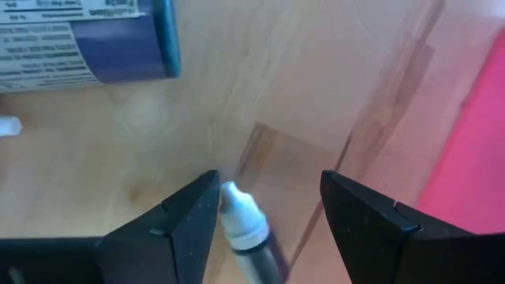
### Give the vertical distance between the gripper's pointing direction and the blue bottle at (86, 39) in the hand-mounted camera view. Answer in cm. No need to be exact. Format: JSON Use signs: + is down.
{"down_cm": -6}

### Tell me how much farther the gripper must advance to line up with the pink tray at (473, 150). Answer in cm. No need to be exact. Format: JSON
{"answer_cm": 3}

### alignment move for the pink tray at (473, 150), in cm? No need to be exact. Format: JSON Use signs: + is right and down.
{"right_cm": 11, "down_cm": 0}

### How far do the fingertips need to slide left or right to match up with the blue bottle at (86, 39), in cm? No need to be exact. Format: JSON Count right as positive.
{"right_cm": -5}

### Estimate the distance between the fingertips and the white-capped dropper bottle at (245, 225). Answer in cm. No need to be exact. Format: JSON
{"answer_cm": 2}

